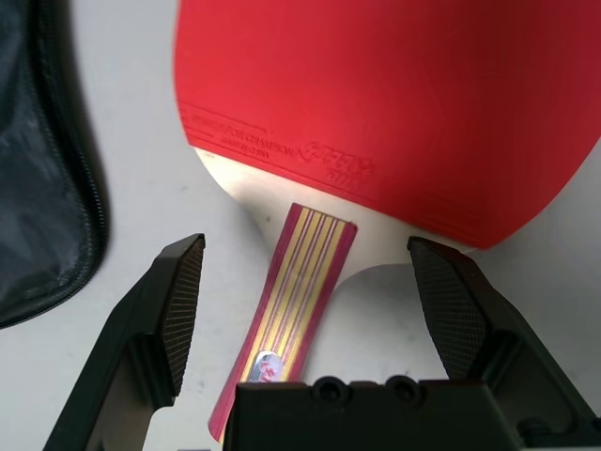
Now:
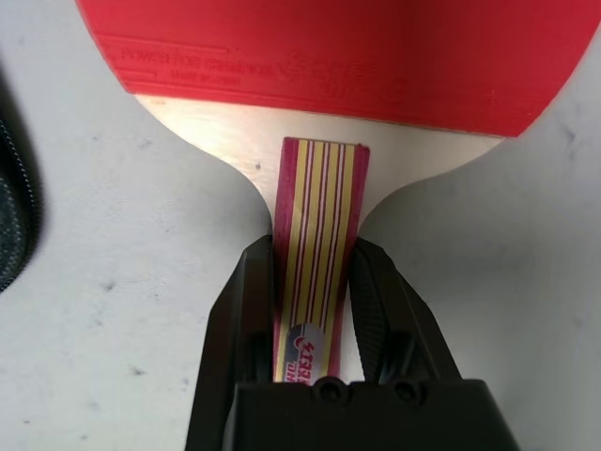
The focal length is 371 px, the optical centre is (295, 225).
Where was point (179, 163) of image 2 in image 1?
[208, 204]
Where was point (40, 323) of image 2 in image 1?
[99, 321]
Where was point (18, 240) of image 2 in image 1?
[89, 254]
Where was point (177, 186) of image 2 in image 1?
[206, 222]
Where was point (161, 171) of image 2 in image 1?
[194, 209]
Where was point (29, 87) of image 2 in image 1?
[110, 145]
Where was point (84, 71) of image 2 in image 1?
[146, 135]
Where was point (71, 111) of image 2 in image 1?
[135, 162]
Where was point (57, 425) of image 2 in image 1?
hidden
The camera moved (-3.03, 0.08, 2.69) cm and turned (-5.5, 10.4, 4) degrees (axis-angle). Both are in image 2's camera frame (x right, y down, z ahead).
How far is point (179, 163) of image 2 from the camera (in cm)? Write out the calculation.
Same point in image 1: (208, 204)
Lens distortion: small
With the camera's turn undone = (208, 204) rotated by (5.5, -10.4, -4) degrees = (129, 174)
Disparity in x = 129 - 179 = -50 px
Pixels from centre = 129 - 295 = -166 px
Depth = (focal length × move right - pixels from centre × move ahead) / disparity = (371 × (-3.03) - (-166) × 2.69) / (-50) = (-1124.13 - (-446.54)) / (-50) = -677.59 / (-50) = 13.6 cm
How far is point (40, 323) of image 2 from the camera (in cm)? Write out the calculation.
Same point in image 1: (99, 321)
Lens distortion: small
With the camera's turn undone = (99, 321) rotated by (5.5, -10.4, -4) degrees = (16, 310)
Disparity in x = 16 - 40 = -24 px
Pixels from centre = 16 - 295 = -279 px
Depth = (focal length × move right - pixels from centre × move ahead) / disparity = (371 × (-3.03) - (-279) × 2.69) / (-24) = (-1124.13 - (-750.51)) / (-24) = -373.62 / (-24) = 15.6 cm
